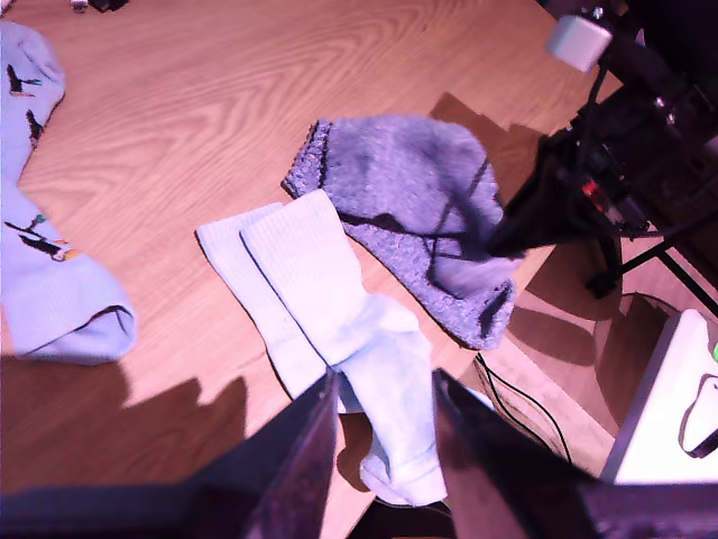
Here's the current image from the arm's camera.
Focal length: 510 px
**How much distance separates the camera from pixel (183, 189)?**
14.4 in.

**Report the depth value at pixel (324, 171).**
16.0 in.

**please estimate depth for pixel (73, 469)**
10.5 in.

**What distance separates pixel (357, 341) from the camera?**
13.6 in.

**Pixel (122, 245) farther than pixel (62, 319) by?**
2.5 in.

